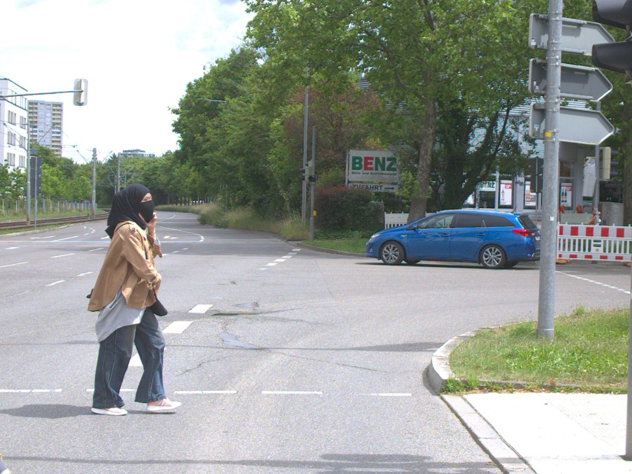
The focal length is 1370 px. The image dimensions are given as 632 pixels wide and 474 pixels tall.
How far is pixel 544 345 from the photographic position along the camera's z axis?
44.7 ft

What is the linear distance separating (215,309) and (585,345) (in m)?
6.74

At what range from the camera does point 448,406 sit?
1057 centimetres

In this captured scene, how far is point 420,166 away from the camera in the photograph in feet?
175

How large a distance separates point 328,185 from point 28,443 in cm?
4639

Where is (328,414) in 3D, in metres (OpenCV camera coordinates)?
(0.09, 1.31, 10.20)

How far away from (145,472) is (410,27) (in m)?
38.2

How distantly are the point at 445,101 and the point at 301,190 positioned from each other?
13.3 metres

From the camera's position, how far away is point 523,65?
142 feet

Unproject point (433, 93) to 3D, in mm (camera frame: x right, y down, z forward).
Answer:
(3958, -4838, 46475)

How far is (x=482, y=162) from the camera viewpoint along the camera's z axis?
175 ft

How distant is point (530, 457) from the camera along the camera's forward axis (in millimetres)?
8213

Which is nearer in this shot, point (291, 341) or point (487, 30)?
point (291, 341)

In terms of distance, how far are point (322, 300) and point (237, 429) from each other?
12.4m

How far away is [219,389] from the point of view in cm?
1136

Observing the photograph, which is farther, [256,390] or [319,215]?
[319,215]

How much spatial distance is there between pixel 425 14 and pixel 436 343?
28.5 meters

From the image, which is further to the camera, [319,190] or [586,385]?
[319,190]

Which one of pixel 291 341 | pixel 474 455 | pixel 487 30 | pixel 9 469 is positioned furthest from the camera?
pixel 487 30

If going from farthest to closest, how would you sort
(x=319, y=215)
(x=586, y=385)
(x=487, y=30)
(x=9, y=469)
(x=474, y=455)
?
(x=319, y=215) > (x=487, y=30) > (x=586, y=385) > (x=474, y=455) > (x=9, y=469)

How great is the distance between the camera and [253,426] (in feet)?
31.3

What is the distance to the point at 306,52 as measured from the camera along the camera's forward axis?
42.3 meters

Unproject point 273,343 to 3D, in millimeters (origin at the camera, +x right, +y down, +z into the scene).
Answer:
(-464, 1156, 14915)
